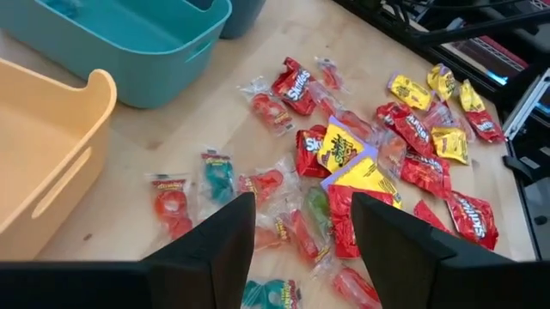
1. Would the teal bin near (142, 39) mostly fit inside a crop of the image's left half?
yes
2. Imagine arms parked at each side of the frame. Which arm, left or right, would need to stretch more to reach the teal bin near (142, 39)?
right
